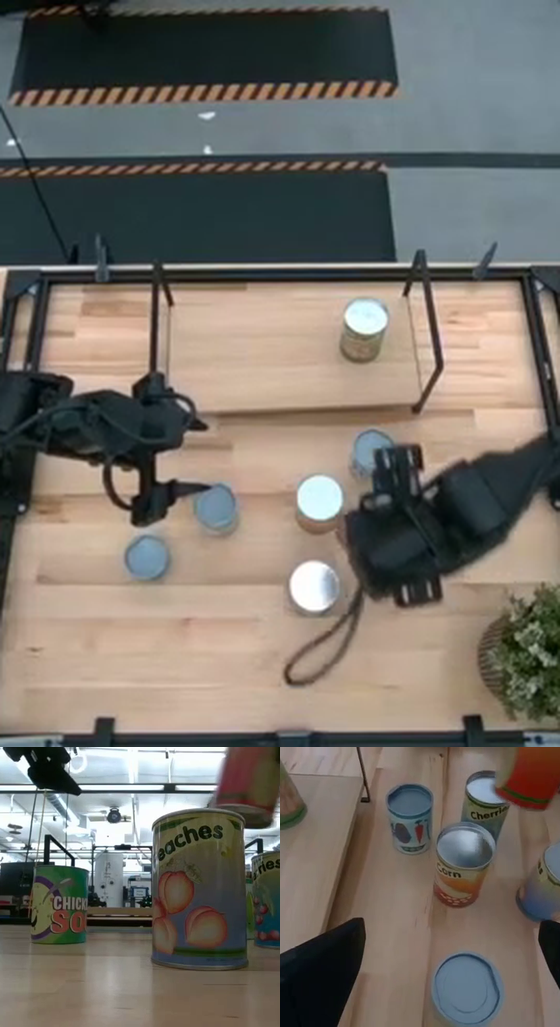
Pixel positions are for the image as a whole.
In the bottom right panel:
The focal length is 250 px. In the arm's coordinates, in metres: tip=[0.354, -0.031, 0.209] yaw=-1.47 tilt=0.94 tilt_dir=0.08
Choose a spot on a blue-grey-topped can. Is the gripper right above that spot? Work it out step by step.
Blue-grey-topped can: pixel (466, 985)
Where the gripper would land: (442, 997)
Error right in the picture ≈ 0.023 m
Error up in the picture ≈ 0.012 m
Picture right, in the arm's axes = (cos(yaw), sin(yaw)) = (cos(-1.47), sin(-1.47)) = (0.101, -0.995)
Picture up, in the arm's axes = (-sin(yaw), cos(yaw)) = (0.995, 0.101)
Move = error right × picture right + error up × picture up = 0.023 × (0.101, -0.995) + 0.012 × (0.995, 0.101) = (0.014, -0.022) m
Target = tip + move = (0.354, -0.031) + (0.014, -0.022) = (0.368, -0.053) m
Length of the move = √(0.014² + (-0.022)²) = 0.026 m
Lined up (within 0.02 m)? 0.026 ≥ 0.02, so no
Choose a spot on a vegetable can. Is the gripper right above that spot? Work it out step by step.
Vegetable can: pixel (410, 817)
Where the gripper would land: (442, 997)
Error right in the picture ≈ -0.040 m
Error up in the picture ≈ 0.218 m
Picture right, in the arm's axes = (cos(yaw), sin(yaw)) = (cos(-1.47), sin(-1.47)) = (0.101, -0.995)
Picture up, in the arm's axes = (-sin(yaw), cos(yaw)) = (0.995, 0.101)
Move = error right × picture right + error up × picture up = -0.040 × (0.101, -0.995) + 0.218 × (0.995, 0.101) = (0.213, 0.062) m
Target = tip + move = (0.354, -0.031) + (0.213, 0.062) = (0.567, 0.031) m
Length of the move = √(0.213² + 0.062²) = 0.222 m
Lined up (within 0.02 m)? 0.222 ≥ 0.02, so no
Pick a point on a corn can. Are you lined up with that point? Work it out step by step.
Corn can: pixel (465, 863)
Where the gripper would land: (442, 997)
Error right in the picture ≈ 0.027 m
Error up in the picture ≈ 0.133 m
Picture right, in the arm's axes = (cos(yaw), sin(yaw)) = (cos(-1.47), sin(-1.47)) = (0.101, -0.995)
Picture up, in the arm's axes = (-sin(yaw), cos(yaw)) = (0.995, 0.101)
Move = error right × picture right + error up × picture up = 0.027 × (0.101, -0.995) + 0.133 × (0.995, 0.101) = (0.135, -0.013) m
Target = tip + move = (0.354, -0.031) + (0.135, -0.013) = (0.489, -0.044) m
Length of the move = √(0.135² + (-0.013)²) = 0.136 m
Lined up (within 0.02 m)? 0.136 ≥ 0.02, so no
